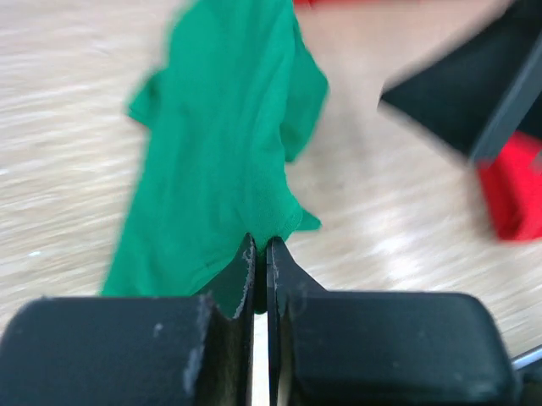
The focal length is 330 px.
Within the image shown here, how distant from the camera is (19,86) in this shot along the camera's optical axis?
32.7cm

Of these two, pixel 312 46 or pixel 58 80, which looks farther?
pixel 312 46

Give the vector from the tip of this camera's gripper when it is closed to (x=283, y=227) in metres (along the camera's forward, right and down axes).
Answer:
(0.010, 0.009, -0.008)

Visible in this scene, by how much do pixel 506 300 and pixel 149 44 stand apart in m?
0.501

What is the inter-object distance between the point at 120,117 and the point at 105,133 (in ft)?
0.074

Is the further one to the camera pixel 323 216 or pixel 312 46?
pixel 312 46

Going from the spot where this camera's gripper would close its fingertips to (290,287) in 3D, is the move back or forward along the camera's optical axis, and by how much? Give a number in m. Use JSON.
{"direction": "back", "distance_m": 0.059}

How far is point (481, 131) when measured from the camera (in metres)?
0.135

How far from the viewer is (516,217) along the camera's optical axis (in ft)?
1.170

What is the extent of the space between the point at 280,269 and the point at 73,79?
34.5 cm

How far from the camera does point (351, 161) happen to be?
0.378 metres

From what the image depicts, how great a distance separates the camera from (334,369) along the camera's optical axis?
0.031m

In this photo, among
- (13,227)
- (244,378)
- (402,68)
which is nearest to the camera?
(244,378)

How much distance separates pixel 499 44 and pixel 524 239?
307mm

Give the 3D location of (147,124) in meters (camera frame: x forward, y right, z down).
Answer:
(0.339, -0.127, -0.082)

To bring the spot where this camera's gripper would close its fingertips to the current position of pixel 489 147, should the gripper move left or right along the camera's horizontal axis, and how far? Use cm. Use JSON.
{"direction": "right", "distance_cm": 9.5}

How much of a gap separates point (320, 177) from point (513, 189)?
0.208 metres

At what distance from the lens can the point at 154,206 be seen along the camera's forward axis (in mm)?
323

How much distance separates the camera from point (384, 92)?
0.622 feet

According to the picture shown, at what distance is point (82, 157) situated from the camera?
327 millimetres

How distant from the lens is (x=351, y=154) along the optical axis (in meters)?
0.380

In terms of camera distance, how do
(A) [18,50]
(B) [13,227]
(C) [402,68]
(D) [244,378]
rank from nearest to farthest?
(D) [244,378], (B) [13,227], (A) [18,50], (C) [402,68]

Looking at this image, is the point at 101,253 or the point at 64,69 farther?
the point at 64,69

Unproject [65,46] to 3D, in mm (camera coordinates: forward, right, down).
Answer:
(341, -214, -164)

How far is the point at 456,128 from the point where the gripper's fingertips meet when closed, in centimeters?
10.6

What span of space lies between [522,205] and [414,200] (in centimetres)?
10.6

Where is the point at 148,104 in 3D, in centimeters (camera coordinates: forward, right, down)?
(33.9, -12.6, -10.3)
